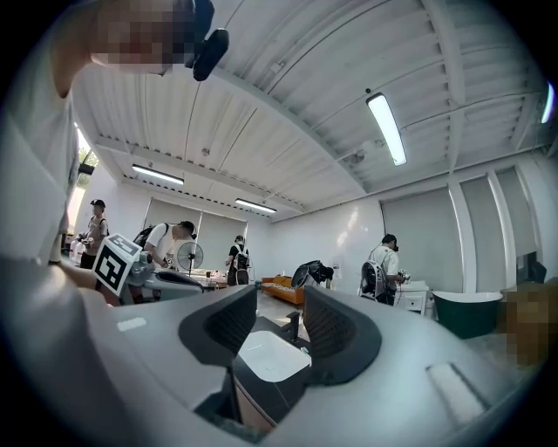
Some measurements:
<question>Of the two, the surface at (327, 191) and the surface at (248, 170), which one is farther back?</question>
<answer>the surface at (327, 191)</answer>
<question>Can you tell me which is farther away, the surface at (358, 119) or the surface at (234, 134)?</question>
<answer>the surface at (234, 134)</answer>
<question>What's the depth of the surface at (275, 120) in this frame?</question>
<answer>1.37 m</answer>
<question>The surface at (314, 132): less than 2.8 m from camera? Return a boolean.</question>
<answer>true</answer>
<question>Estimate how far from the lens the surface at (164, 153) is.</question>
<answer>1.82 m</answer>
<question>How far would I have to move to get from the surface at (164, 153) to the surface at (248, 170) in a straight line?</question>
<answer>1.69 m</answer>
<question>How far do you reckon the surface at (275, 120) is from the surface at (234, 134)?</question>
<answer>0.62 m</answer>
